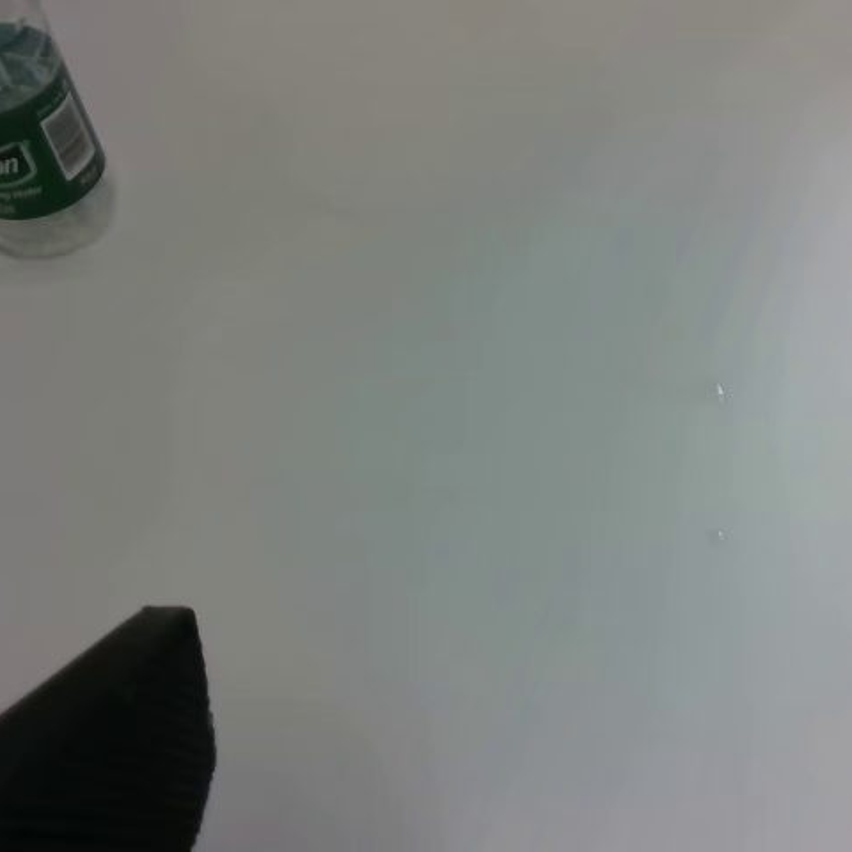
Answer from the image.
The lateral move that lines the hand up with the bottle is 206 millimetres to the left.
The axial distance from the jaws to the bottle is 341 millimetres.
